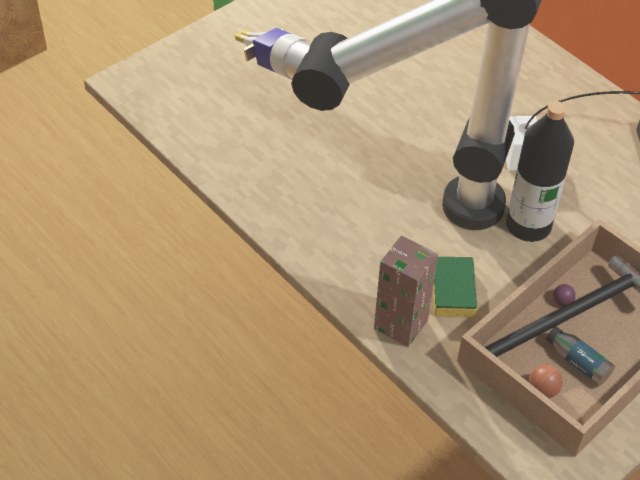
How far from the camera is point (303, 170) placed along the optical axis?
2385mm

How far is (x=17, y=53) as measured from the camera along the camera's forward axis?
3.89 meters

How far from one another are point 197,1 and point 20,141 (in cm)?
83.4

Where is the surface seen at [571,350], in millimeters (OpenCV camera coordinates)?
(431, 190, 2078)

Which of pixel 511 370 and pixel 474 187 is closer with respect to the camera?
pixel 511 370

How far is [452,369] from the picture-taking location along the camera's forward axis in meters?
2.10

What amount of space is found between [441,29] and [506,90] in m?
0.18

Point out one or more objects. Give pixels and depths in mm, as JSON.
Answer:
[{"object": "ball", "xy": [564, 294], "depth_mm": 2157}, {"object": "sponge", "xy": [455, 287], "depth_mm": 2171}]

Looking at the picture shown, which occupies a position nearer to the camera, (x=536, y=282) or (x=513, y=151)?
(x=536, y=282)

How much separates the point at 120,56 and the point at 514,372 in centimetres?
232.6

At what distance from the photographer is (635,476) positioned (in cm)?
302.7

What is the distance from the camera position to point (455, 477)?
301.6 cm

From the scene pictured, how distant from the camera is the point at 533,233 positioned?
226.3 cm

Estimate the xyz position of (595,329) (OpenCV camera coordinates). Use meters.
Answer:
(0.490, 0.159, 2.155)

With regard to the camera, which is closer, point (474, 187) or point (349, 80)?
point (349, 80)

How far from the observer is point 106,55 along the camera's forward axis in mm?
3957

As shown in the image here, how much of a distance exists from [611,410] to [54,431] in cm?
159.7

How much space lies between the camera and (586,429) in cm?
194.3
